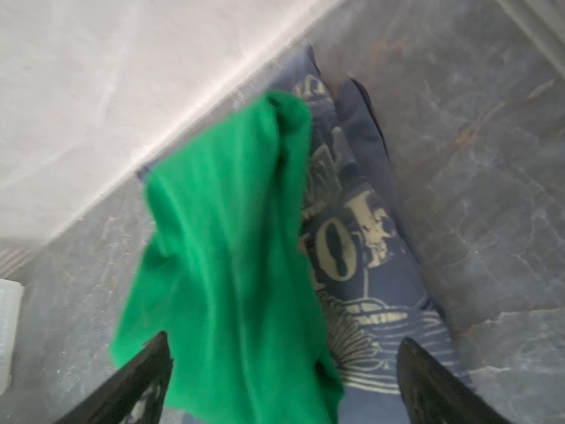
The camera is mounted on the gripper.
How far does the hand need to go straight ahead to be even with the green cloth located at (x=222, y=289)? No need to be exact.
approximately 3cm
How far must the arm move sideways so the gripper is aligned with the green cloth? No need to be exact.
left: 3cm
